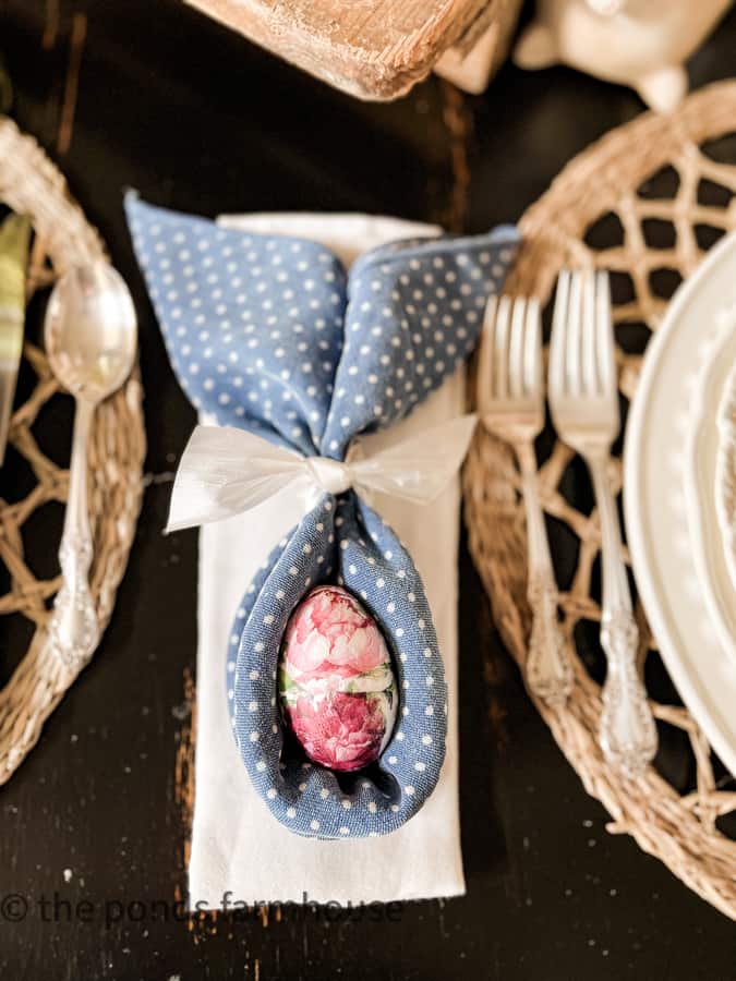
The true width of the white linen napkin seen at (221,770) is 9.2 cm.
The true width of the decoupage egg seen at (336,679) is 3.8 cm.
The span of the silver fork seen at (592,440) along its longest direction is 20.0 cm.
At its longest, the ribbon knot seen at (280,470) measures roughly 10.4 cm.
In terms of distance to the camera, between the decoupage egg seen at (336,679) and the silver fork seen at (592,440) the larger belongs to the silver fork.
